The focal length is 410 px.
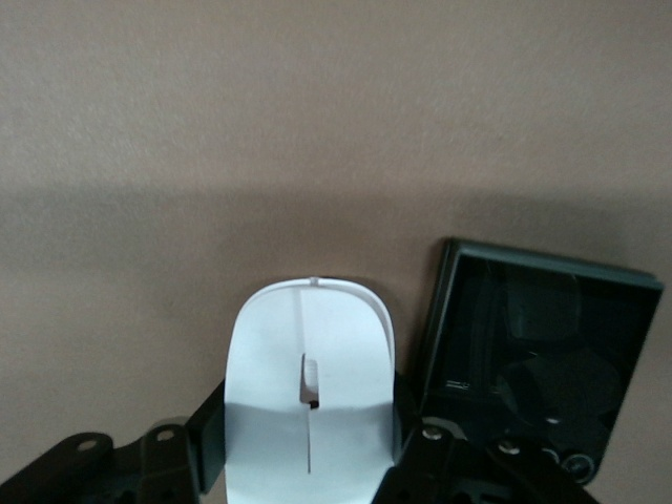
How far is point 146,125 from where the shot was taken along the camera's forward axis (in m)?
0.134

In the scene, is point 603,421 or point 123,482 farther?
point 603,421

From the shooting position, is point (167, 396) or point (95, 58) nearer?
point (95, 58)

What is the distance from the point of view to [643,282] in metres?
0.138

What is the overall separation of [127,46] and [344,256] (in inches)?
3.88

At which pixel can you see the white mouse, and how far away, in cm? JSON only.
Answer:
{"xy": [311, 368], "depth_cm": 13.6}

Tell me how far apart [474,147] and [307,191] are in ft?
0.194

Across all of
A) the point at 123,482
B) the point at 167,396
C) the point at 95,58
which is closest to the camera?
the point at 123,482

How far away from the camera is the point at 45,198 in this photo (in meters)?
0.138

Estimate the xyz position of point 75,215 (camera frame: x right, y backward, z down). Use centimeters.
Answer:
(-9.1, -13.9, -1.4)

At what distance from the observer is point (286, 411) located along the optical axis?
13.7cm

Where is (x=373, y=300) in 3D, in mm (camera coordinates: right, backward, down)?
(12, -139, 15)

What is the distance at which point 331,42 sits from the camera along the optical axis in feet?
0.432

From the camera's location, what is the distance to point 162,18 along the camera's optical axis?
129 millimetres

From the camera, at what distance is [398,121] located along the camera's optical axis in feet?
0.448

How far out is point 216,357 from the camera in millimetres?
150

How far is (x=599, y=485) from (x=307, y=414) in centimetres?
12.6

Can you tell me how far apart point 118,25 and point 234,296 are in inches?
3.76
